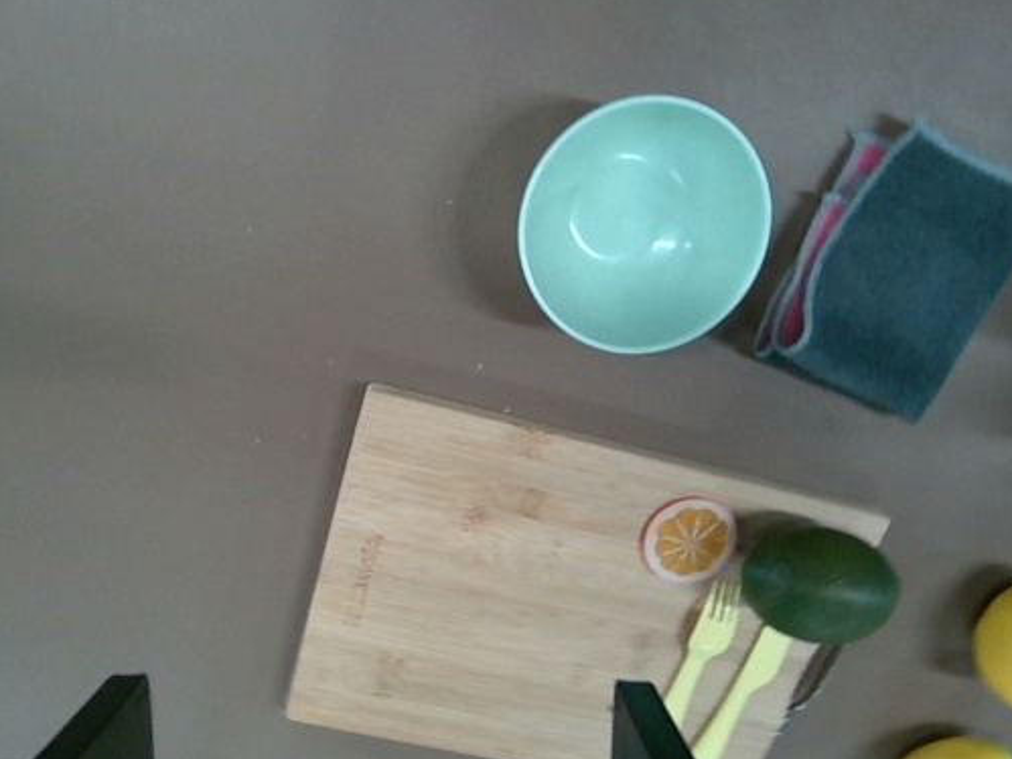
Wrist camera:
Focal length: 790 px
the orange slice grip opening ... 0.06 m.
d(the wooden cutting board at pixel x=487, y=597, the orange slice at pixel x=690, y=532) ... 0.13 m.
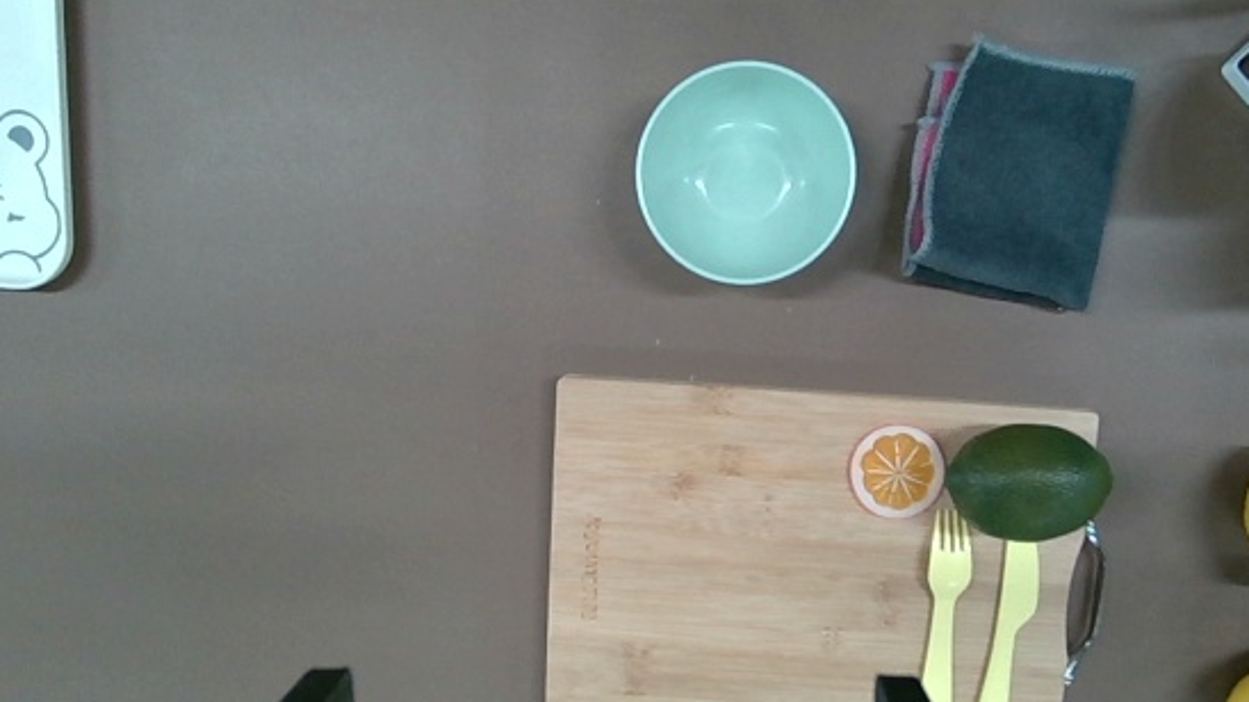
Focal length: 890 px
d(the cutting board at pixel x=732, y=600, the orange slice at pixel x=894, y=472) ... 0.13 m.
